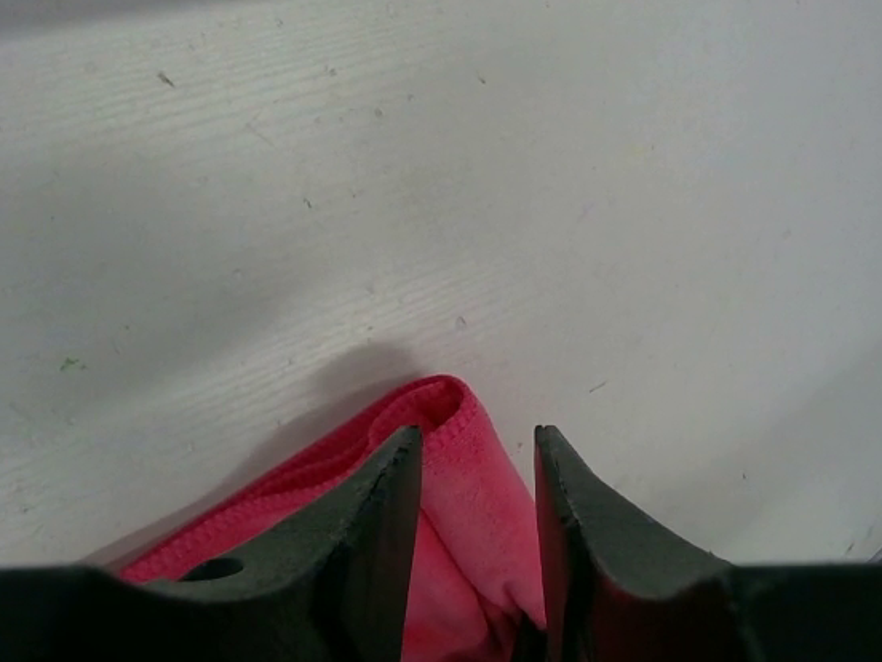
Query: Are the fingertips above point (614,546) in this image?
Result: yes
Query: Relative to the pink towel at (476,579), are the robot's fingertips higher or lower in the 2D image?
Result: higher
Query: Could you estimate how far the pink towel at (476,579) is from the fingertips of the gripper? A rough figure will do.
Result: 0.12 metres
